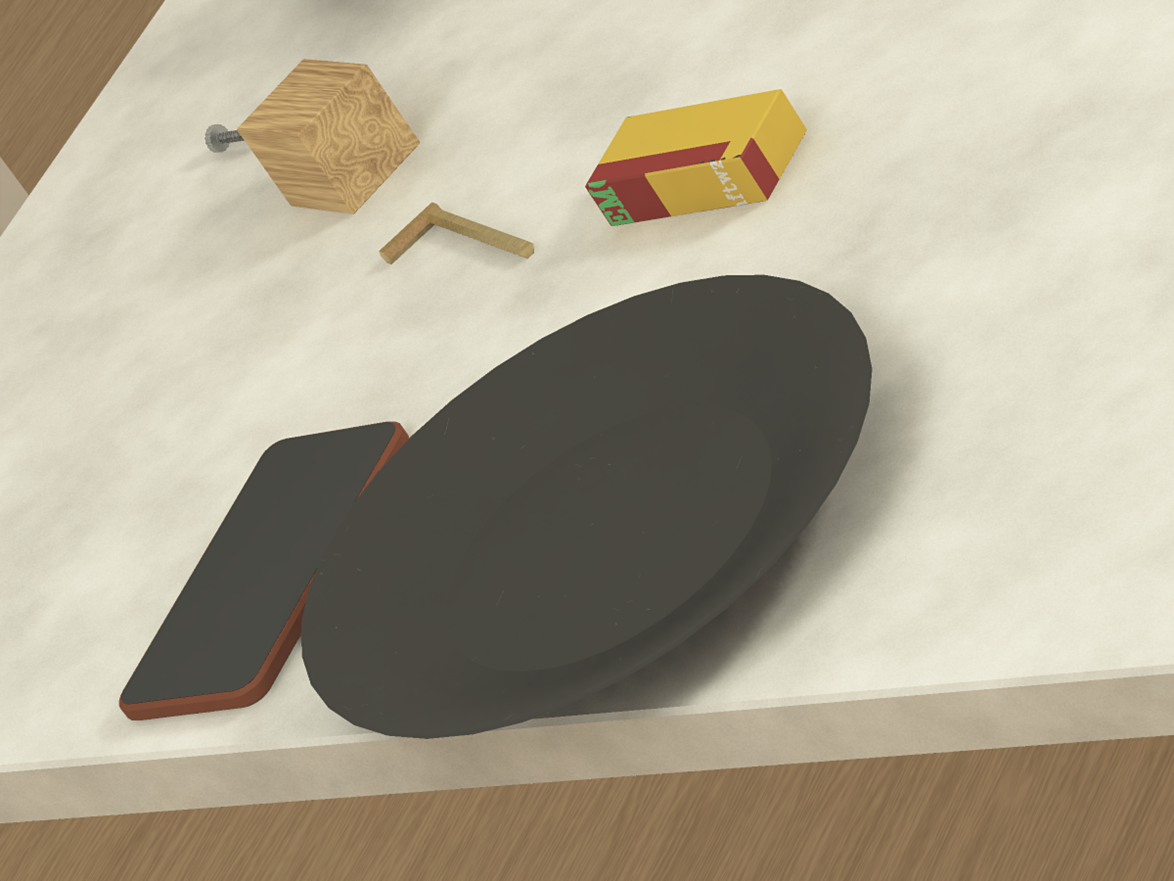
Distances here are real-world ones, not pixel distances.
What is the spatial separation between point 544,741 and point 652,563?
73 millimetres

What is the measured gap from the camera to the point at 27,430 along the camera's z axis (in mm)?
2005

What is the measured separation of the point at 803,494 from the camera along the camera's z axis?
1.648m

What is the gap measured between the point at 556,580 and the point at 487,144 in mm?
324

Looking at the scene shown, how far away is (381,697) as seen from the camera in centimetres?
168.5

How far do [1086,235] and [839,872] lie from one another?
101.2cm

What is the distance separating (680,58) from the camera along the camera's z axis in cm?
195.5

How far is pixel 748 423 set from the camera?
1720mm

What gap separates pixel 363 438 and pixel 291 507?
0.126 feet

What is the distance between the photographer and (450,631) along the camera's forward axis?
1719mm

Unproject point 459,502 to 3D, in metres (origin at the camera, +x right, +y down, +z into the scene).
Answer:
(-0.046, 0.022, 1.771)

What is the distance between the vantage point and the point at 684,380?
5.762 feet

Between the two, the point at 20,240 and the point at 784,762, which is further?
the point at 20,240

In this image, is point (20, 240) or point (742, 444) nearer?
point (742, 444)

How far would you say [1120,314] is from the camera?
5.442ft

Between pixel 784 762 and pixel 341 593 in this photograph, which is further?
pixel 341 593

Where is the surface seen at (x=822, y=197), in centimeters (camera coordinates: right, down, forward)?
(8.6, -8.9, 181.8)
